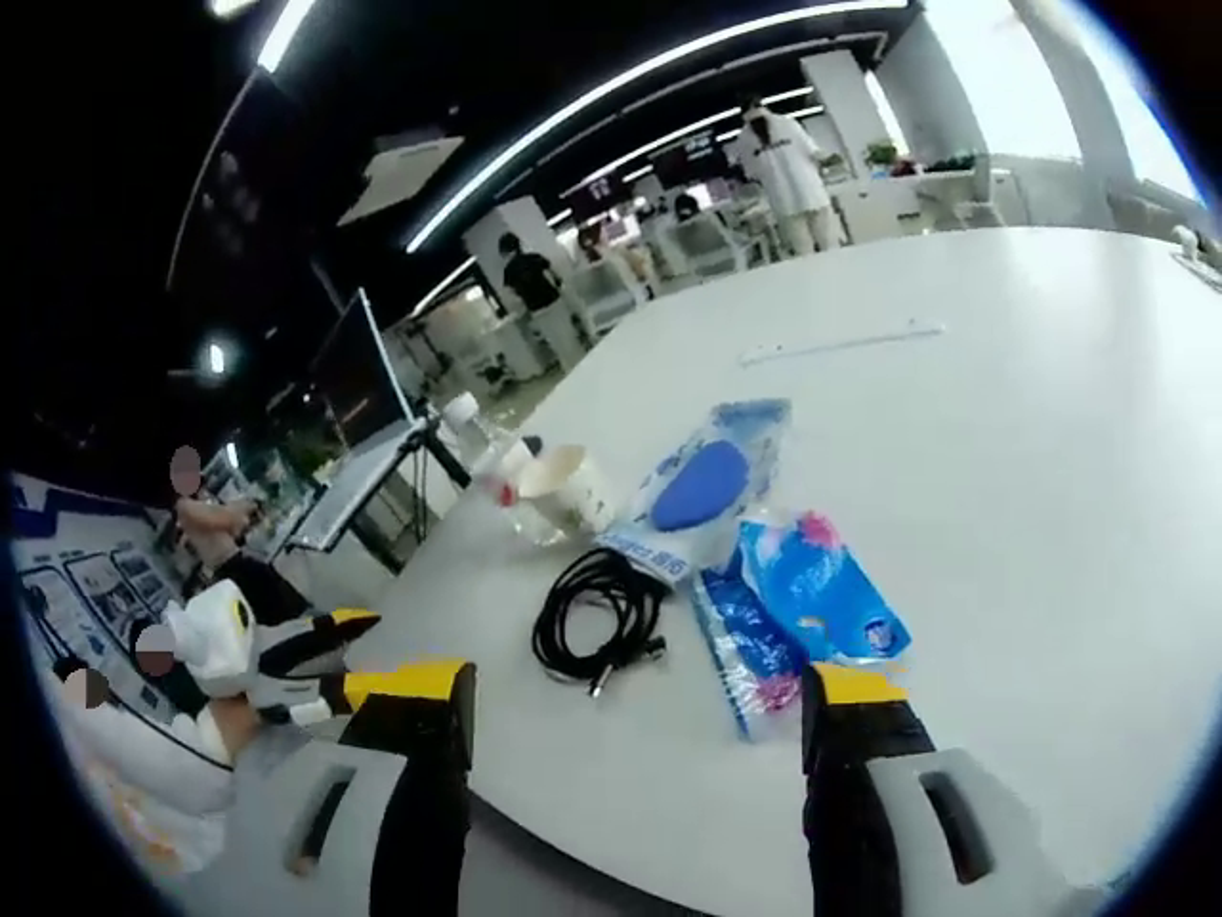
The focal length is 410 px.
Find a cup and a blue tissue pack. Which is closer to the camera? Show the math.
Cup: at (579, 507), depth ≈ 35.3 cm
Blue tissue pack: at (799, 568), depth ≈ 24.4 cm
Compare the depths: 24.4 < 35.3
Answer: blue tissue pack
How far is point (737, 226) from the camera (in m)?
2.62
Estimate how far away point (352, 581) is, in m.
1.42
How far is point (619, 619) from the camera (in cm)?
27.6
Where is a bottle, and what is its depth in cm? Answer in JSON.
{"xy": [493, 453], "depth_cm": 35.6}
